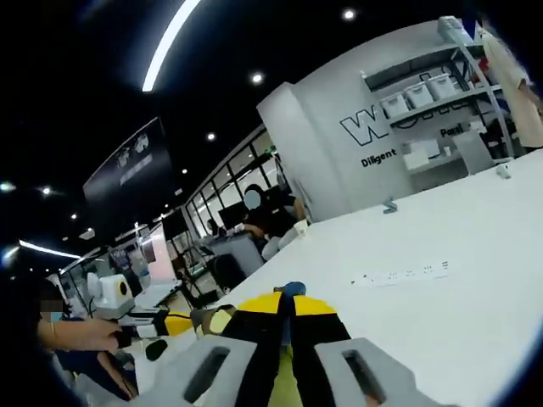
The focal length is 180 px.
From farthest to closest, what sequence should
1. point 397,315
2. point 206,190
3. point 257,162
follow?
1. point 206,190
2. point 257,162
3. point 397,315

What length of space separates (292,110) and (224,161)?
8.999 ft

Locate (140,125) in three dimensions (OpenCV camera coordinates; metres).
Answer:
(-2.372, -1.459, 2.067)

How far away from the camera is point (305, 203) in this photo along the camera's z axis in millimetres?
2590

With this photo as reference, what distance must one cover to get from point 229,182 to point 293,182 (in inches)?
101.72

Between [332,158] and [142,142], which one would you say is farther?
[332,158]

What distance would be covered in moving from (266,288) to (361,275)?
1.051 ft

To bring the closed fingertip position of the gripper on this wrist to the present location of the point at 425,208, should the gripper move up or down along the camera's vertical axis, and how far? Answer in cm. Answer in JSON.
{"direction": "up", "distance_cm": 7.1}

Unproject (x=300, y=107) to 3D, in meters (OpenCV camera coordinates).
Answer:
(0.280, -1.505, 2.249)

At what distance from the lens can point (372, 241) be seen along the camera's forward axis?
1.783ft

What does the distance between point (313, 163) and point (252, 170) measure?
1952 millimetres

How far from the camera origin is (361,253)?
50.4 centimetres

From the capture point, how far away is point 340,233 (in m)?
0.750

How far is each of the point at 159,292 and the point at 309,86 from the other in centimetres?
302.5

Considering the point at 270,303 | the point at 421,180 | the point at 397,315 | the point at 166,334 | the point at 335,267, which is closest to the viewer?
the point at 270,303

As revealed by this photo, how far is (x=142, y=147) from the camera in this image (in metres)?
0.534

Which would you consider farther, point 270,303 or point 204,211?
point 204,211

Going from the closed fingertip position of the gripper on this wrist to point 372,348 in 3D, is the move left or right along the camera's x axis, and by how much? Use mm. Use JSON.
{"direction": "right", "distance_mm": 24}

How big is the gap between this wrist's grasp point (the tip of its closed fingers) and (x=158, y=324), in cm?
23.0

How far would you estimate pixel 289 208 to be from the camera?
2066 mm

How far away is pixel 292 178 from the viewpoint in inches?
101.11

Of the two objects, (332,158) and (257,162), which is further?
(257,162)

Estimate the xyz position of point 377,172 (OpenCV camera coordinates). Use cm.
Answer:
(134.1, -55.2, 219.7)

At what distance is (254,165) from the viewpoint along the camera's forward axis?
396.6 cm

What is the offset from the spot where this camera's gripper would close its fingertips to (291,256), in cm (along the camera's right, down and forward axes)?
(3.4, 13.9, 64.5)

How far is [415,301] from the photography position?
0.229m

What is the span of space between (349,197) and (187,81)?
2.999 m
